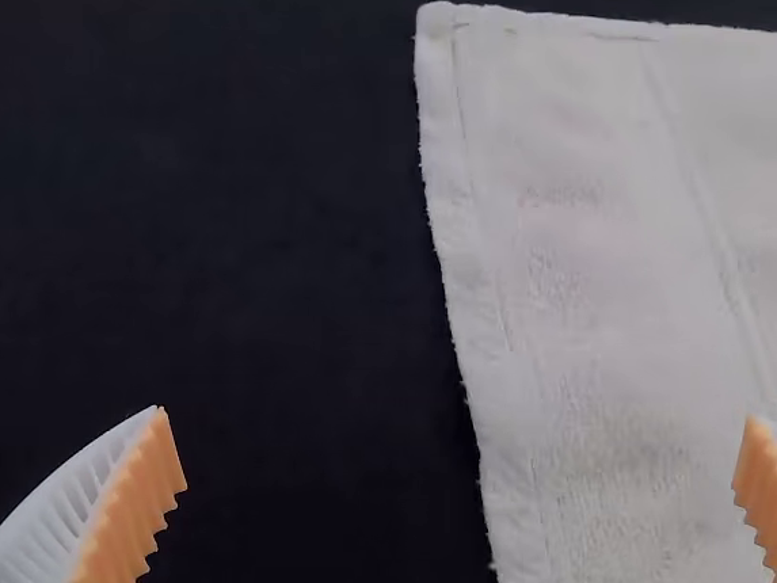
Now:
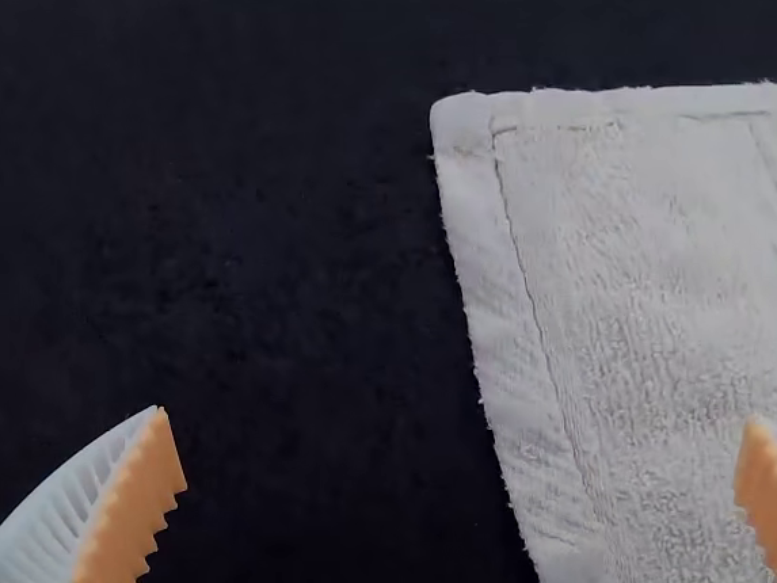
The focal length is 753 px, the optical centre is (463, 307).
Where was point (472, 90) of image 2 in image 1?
[444, 0]
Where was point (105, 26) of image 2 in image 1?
out of view
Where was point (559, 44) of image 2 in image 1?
out of view
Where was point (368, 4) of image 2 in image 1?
out of view
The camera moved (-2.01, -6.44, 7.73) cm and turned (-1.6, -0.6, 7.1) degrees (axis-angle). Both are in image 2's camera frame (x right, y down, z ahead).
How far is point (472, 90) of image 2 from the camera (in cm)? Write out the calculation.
Match in image 1: (444, 0)
Lens distortion: too large to triangulate
Depth by eye: about 16.8 cm
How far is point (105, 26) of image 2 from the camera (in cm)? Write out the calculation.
Match in image 1: out of view, so can't triangulate
Depth by eye: about 17.4 cm
